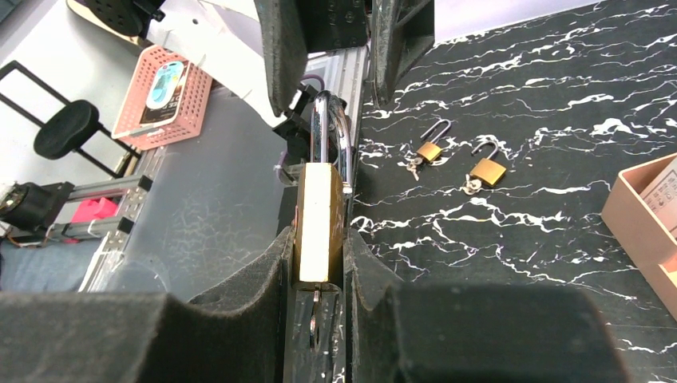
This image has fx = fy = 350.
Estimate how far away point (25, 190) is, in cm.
82.0
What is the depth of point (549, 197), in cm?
43.5
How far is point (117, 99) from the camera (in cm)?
221.8
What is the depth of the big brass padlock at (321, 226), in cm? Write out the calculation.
Actual size ≈ 1.6 cm
Endpoints: (296, 226), (343, 227)
Apparent size = √((343 - 296)² + (227 - 226)²) = 47 px
Distance = focal length · actual size / apparent size = 350 · 1.6 / 47 = 11.9 cm
